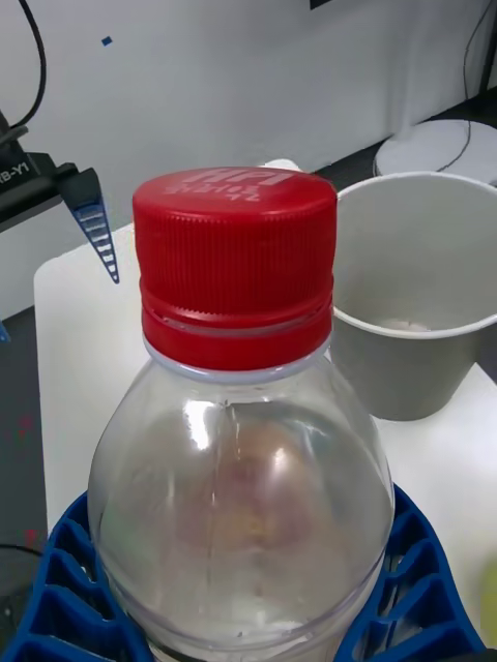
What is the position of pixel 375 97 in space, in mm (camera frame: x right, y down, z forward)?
(614, -1110, 1890)

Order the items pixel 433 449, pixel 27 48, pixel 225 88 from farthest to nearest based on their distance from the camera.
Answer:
1. pixel 225 88
2. pixel 27 48
3. pixel 433 449

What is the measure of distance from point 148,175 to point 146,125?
0.664 ft

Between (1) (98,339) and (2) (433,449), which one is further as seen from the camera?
(1) (98,339)

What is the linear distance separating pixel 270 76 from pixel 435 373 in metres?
1.64

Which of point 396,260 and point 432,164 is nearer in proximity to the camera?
point 396,260

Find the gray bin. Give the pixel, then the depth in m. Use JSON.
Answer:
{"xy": [414, 289], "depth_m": 0.536}

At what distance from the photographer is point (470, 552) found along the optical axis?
412 mm

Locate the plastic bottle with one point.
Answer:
(240, 434)

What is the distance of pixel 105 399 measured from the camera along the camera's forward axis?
0.63 meters

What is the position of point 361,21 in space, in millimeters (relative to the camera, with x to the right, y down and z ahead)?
(467, -1246, 1600)

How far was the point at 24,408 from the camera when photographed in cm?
160.0

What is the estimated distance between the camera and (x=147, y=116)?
1.53 metres

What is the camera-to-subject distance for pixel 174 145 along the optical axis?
165.6cm

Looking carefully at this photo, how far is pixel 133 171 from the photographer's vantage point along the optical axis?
165.9cm

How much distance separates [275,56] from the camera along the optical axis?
1.57 m

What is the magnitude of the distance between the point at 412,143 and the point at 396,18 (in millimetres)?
528

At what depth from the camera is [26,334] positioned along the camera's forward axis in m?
1.84

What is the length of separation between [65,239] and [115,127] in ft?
1.68
